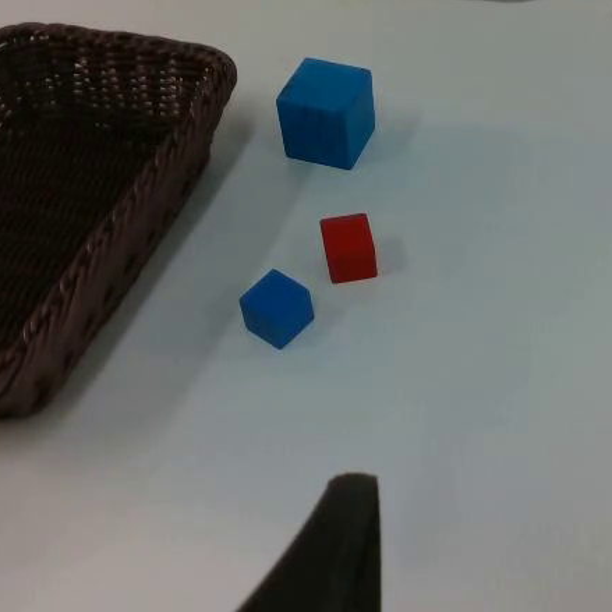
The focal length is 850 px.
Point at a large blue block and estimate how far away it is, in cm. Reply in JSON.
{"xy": [326, 112], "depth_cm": 55.9}
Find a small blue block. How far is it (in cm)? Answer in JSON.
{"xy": [276, 308], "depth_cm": 47.7}
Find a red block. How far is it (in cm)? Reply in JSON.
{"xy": [347, 247], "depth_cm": 50.5}
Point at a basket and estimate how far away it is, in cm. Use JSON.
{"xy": [152, 194], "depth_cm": 50.5}
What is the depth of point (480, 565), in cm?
40.3
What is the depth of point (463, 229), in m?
0.551
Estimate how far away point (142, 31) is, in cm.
72.1
